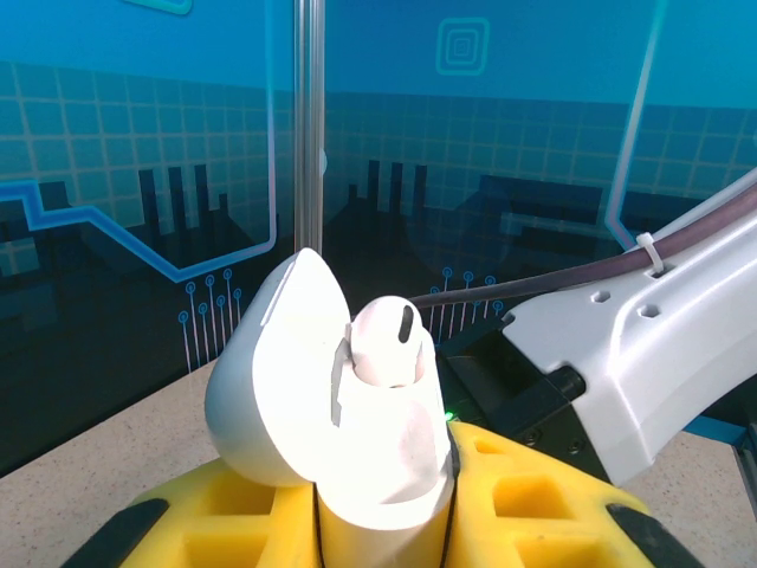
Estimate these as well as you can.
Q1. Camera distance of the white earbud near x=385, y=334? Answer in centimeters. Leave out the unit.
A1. 9.1

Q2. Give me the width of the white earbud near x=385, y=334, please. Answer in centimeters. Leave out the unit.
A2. 1.4

